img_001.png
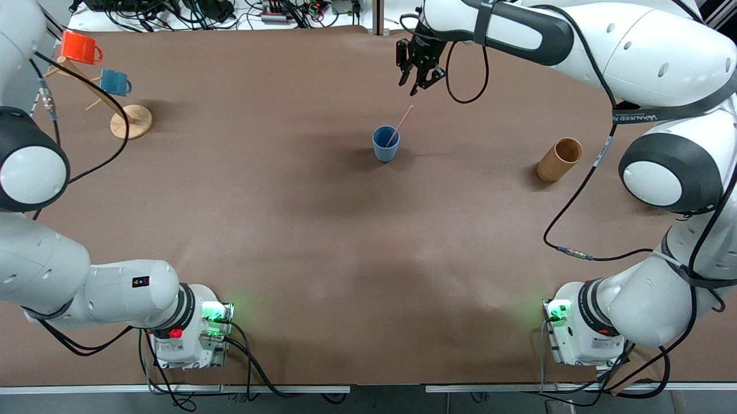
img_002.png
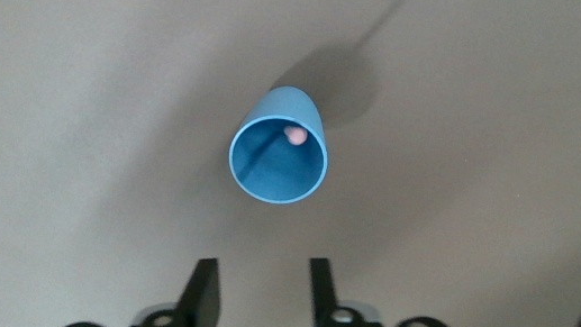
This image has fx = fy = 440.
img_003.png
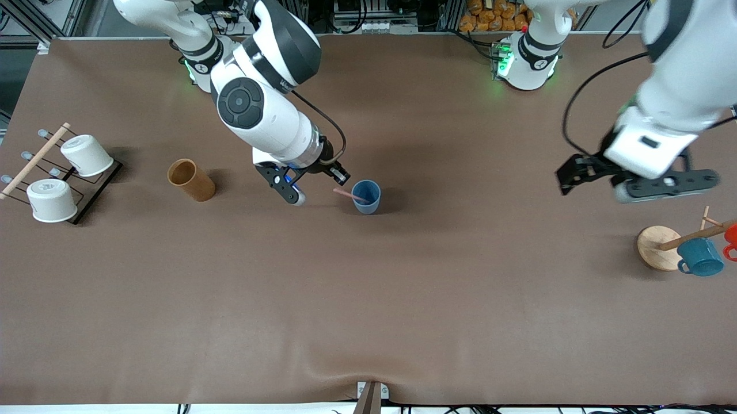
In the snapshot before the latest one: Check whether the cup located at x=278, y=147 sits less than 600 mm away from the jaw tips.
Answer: yes
